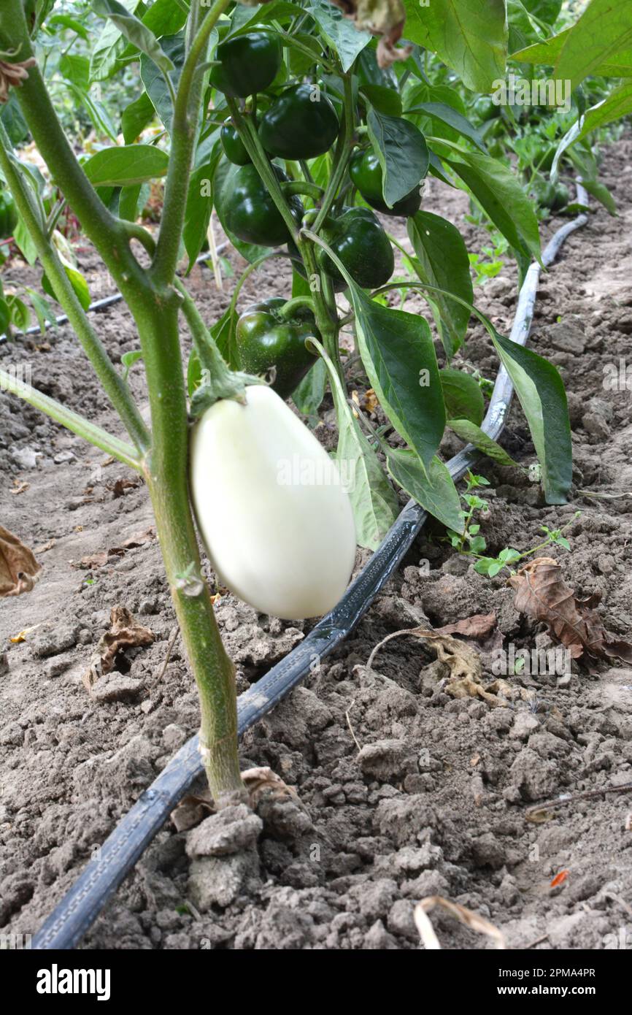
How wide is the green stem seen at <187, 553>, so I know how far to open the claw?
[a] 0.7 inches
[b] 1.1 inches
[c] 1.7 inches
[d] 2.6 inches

[a] 0.7 inches

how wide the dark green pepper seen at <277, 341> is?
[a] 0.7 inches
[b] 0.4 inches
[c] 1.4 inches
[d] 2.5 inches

[d] 2.5 inches

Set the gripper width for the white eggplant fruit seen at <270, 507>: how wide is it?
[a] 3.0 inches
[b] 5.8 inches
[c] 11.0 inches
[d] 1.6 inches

[a] 3.0 inches

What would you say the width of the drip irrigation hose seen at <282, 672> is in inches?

0.7 inches.

